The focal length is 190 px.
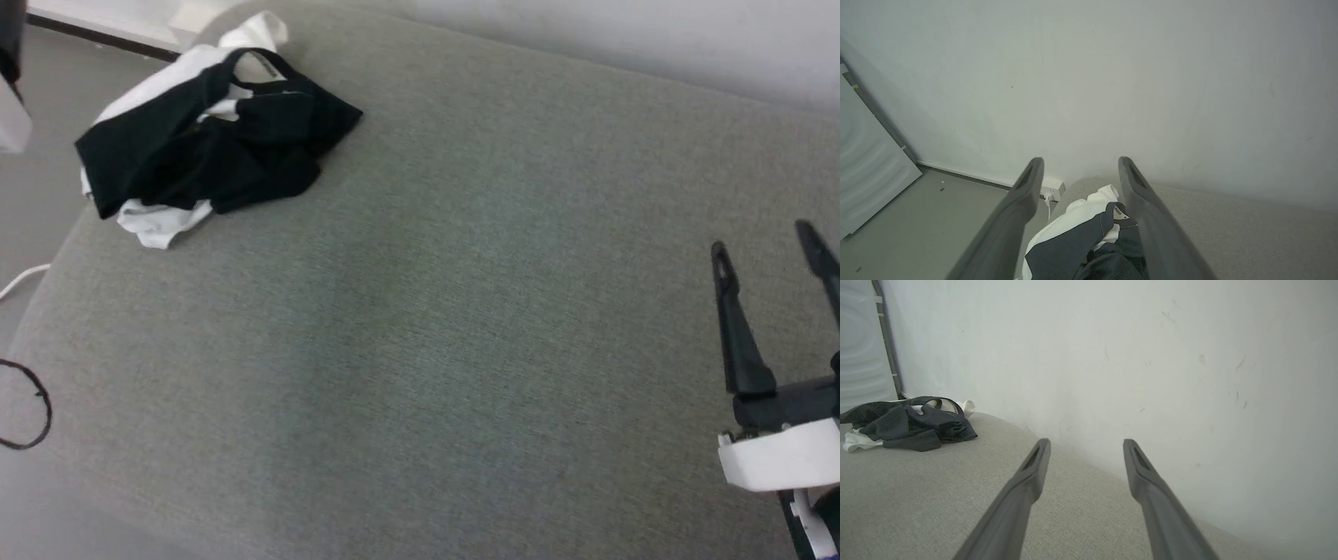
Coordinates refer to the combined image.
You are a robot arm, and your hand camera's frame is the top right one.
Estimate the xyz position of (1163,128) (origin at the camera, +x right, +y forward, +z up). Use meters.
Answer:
(0.201, 0.509, 0.020)

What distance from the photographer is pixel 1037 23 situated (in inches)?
17.29

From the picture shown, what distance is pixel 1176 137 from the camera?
514mm

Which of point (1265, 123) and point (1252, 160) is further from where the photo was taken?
point (1252, 160)

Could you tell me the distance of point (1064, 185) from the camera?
0.839 m

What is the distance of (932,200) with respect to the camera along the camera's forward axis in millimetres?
984

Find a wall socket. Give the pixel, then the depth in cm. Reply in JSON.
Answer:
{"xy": [1052, 190], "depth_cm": 80.6}

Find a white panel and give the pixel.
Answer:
(867,175)

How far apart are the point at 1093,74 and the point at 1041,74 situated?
149mm

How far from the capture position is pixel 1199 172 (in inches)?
21.99

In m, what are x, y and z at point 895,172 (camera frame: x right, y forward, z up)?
(-1.064, 1.011, -0.201)

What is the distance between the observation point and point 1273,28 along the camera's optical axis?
309 mm

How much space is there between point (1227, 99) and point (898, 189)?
5.111 feet

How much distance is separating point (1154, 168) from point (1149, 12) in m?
0.433

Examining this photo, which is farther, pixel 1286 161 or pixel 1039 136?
pixel 1039 136

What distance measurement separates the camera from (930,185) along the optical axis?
1.076m

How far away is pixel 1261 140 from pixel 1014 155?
2.709ft

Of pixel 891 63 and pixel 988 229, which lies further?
pixel 891 63

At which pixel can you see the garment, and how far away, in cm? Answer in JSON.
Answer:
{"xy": [1069, 241], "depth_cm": 32.0}

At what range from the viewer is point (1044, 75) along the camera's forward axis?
0.524m
